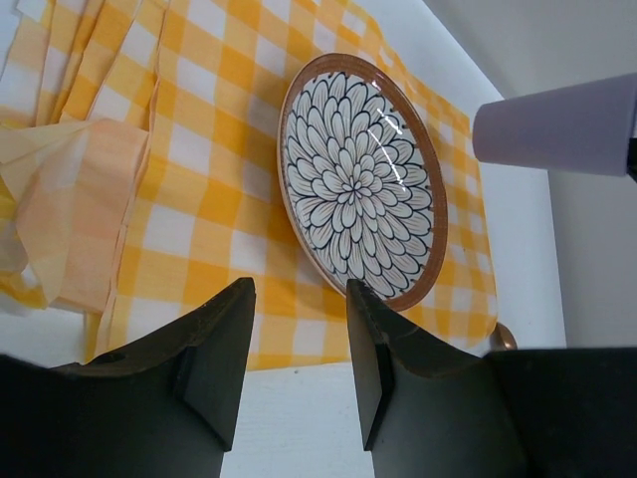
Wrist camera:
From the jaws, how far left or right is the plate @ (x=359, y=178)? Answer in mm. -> Right: 40 mm
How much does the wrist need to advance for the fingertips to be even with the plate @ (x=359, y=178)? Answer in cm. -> 17.3 cm
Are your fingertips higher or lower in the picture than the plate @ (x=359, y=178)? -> Lower
